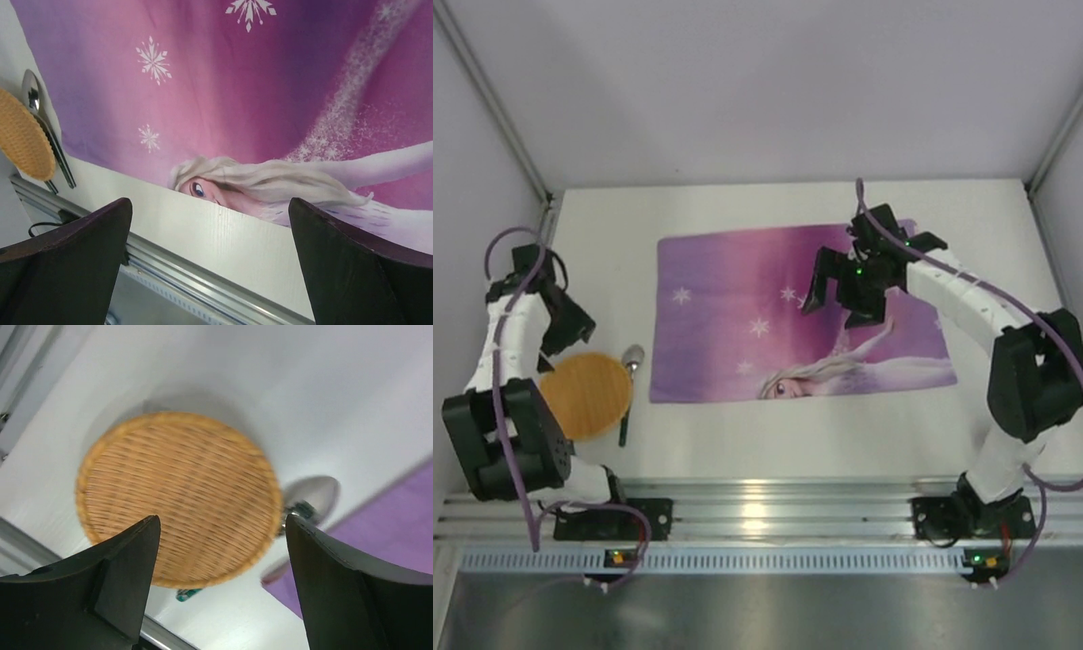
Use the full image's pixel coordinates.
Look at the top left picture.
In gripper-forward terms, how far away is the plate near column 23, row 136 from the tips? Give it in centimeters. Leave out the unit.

24.7

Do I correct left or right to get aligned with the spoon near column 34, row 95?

left

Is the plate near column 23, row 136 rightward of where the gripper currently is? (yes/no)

No.

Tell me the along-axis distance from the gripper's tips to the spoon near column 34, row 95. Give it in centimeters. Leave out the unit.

25.3

